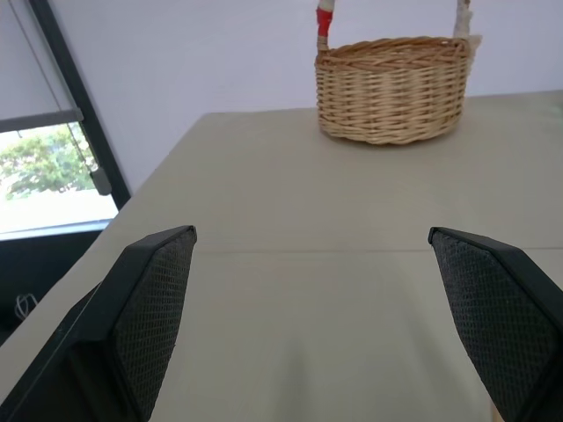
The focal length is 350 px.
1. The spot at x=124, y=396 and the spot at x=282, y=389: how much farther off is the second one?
Roughly 131 mm.
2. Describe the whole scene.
A woven basket with an upright handle sits near the far edge of a pale tabletop, against a plain light wall. Dark gripper fingers reach in from both sides at the bottom. On the left, a partly covered window shows bright greenery outside.
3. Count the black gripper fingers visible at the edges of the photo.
There are two black gripper fingers.
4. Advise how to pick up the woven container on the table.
Lift it gently by its handle.
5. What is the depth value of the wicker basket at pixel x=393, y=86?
I'd estimate 398 mm.
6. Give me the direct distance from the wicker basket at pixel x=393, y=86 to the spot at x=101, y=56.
It's about 750 mm.
